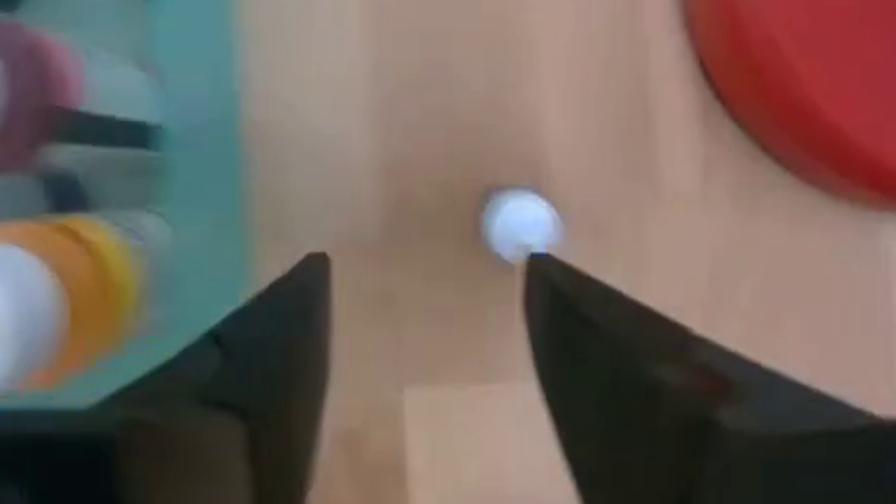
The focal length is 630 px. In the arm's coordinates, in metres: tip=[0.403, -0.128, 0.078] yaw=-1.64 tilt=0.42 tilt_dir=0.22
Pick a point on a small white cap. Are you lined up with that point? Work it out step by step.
Small white cap: at (522, 222)
Going straight down, the gripper lands at: (429, 261)
Gap right in the image ≈ 0.023 m
Gap up in the image ≈ 0.013 m
Image right, in the arm's axes = (cos(yaw), sin(yaw)) = (cos(-1.64), sin(-1.64)) = (-0.069, -0.998)
Image up, in the arm's axes = (-sin(yaw), cos(yaw)) = (0.998, -0.069)
Move = gap right × image right + gap up × image up = 0.023 × (-0.069, -0.998) + 0.013 × (0.998, -0.069) = (0.011, -0.024) m
Target = tip + move = (0.403, -0.128) + (0.011, -0.024) = (0.414, -0.152) m
Length of the move = √(0.011² + (-0.024)²) = 0.026 m
Lined up (within 0.02 m)? 0.026 ≥ 0.02, so no
